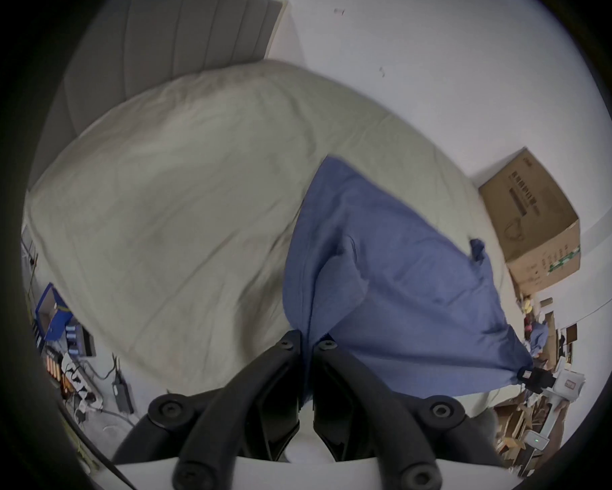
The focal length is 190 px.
Next: depth of the spot at (426, 292) minus depth of the spot at (263, 381). A rough figure will do.
21 centimetres.
am i right that the spot at (422, 267) is further from camera than the spot at (380, 139)
(yes/no)
No.
Guess how far the spot at (390, 280) is from the lens. A rough figure will do.
26 centimetres.
